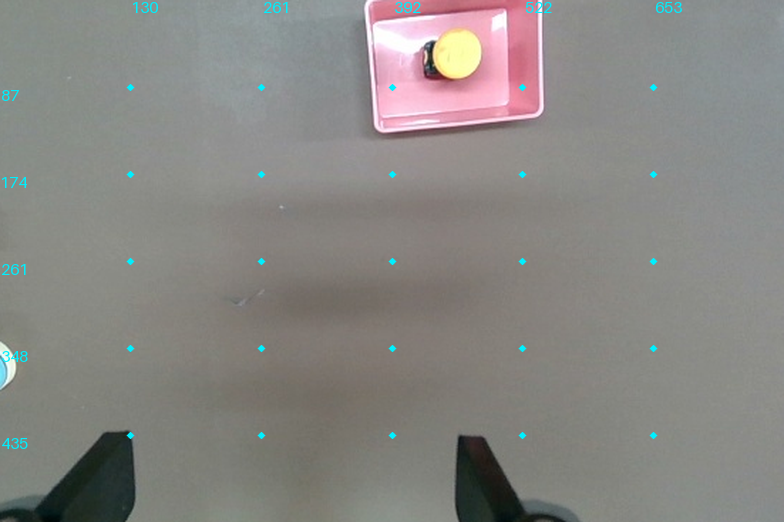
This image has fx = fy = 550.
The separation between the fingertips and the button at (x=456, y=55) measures 37 cm.
